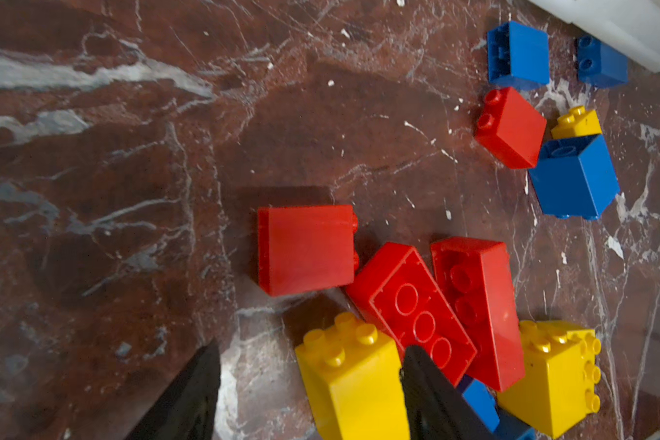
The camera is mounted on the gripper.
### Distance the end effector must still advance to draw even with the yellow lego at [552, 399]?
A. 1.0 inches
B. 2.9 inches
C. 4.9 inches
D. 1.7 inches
D.

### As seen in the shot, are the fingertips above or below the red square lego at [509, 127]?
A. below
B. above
A.

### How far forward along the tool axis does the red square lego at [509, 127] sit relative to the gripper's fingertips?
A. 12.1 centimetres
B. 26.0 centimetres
A.

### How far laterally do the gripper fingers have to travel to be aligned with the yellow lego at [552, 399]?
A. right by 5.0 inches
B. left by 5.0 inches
A.

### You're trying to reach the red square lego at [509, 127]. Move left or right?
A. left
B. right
B.

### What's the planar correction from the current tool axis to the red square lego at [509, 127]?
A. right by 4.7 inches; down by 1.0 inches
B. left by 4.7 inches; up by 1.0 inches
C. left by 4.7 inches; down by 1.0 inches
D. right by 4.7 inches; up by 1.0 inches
D.

